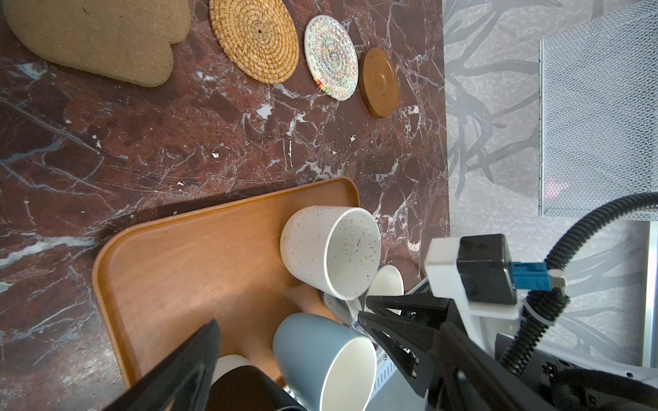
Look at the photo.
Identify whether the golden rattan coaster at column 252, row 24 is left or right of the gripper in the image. Left.
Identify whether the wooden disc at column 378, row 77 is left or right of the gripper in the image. Right.
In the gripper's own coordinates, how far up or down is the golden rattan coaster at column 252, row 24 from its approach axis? Up by 5.5 inches.
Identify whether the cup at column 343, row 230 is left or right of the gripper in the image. Right.
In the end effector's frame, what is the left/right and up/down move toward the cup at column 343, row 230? Right by 0.9 inches and down by 2.7 inches.
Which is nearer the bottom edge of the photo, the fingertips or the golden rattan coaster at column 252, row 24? The fingertips.
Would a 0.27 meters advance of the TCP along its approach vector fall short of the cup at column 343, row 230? No.
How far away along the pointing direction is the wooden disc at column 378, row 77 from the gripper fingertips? 15.7 inches.
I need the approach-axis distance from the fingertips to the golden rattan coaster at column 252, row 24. 9.9 inches.
